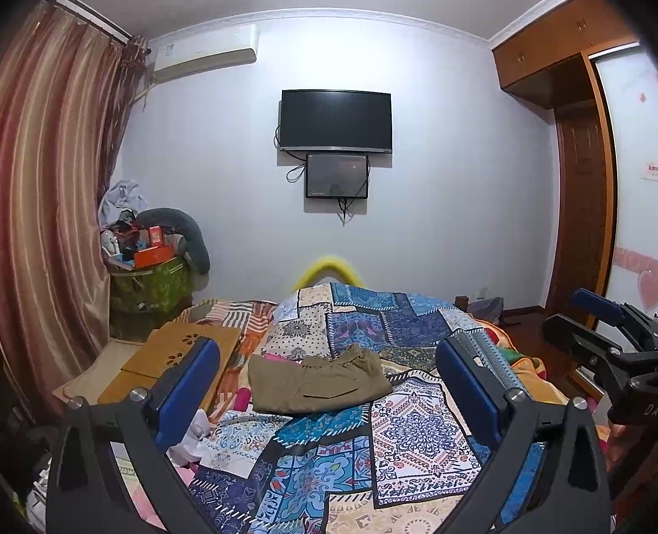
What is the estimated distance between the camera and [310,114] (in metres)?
1.485

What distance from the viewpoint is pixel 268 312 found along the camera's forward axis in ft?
3.778

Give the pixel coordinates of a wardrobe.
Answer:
(582, 183)

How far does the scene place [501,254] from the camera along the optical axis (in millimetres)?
1862

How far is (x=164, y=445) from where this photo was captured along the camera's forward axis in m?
0.060

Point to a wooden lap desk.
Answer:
(172, 361)

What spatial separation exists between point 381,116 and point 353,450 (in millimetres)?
1771

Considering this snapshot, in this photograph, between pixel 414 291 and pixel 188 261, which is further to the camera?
pixel 414 291

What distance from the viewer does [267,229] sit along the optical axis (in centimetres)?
172.7

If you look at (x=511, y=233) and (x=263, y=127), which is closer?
(x=263, y=127)

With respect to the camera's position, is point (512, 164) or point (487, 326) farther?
point (512, 164)

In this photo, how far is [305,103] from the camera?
4.808ft

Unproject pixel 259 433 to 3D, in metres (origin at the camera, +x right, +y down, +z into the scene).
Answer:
(-0.135, 0.324, 0.420)

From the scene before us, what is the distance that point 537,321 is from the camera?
6.057 ft

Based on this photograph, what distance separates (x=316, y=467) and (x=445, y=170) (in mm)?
1905

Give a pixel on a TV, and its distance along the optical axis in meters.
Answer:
(336, 121), 1.505 meters

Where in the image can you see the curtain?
[41, 203]

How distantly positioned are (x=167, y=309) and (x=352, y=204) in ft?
4.503

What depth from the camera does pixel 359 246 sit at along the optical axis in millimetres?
1787

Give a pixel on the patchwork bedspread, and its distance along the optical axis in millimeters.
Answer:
[411, 437], 359 millimeters

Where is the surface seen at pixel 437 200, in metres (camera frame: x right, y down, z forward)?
(0.779, -0.477, 1.728)

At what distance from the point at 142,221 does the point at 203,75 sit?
119.9cm
